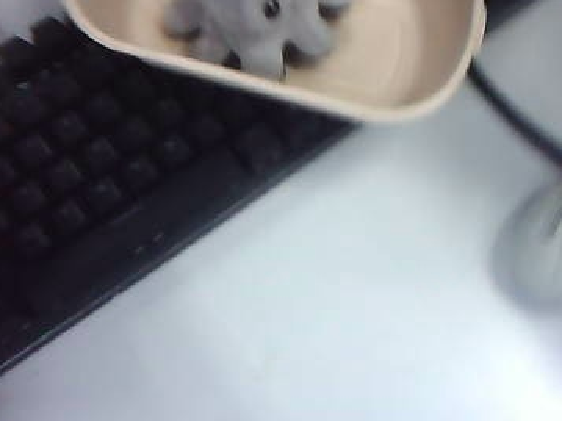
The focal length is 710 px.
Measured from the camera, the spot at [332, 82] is 36.2 cm away.
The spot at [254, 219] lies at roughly 38.5 cm from the camera.
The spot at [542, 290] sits 33.9 cm from the camera.
